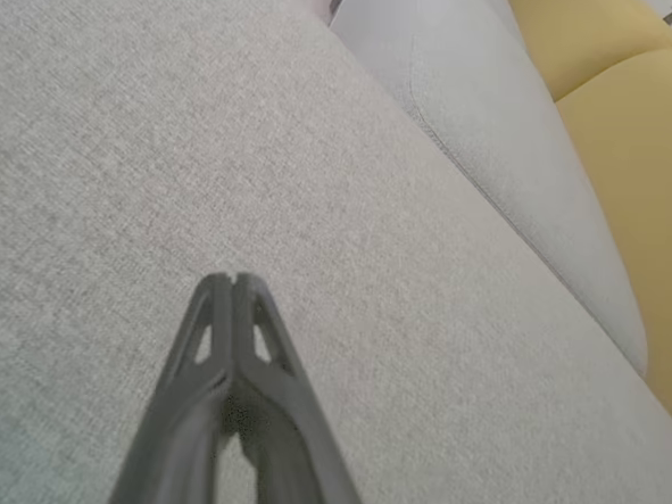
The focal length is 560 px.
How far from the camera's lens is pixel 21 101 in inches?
5.83

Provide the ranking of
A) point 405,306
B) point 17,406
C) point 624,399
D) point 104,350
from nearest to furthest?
point 17,406 → point 104,350 → point 405,306 → point 624,399

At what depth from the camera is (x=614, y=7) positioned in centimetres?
182.1

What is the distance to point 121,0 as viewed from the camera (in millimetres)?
208

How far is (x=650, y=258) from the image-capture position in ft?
3.434

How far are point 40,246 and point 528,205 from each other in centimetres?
65.2

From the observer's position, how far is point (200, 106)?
21.2 cm

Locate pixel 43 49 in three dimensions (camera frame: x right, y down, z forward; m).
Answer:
(-0.093, -0.066, 0.164)

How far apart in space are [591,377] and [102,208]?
0.351 m

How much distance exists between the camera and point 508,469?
0.839 ft

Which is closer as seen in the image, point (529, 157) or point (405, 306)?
point (405, 306)

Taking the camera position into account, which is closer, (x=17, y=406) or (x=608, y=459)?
(x=17, y=406)

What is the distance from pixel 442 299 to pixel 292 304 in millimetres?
108

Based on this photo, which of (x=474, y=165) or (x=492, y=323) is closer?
(x=492, y=323)

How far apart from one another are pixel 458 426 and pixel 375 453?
0.058 metres

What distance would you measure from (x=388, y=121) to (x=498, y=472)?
0.720 ft

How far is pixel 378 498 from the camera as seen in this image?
7.41 inches

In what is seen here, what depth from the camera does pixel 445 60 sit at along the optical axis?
78.2cm

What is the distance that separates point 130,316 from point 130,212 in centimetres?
3.4

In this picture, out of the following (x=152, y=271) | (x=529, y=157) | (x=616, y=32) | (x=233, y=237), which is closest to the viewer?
(x=152, y=271)

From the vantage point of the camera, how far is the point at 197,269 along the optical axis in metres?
0.172

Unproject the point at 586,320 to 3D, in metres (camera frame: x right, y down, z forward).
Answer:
(0.201, 0.056, 0.497)

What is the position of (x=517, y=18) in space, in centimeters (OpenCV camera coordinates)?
(69.1, -90.4, 228.5)
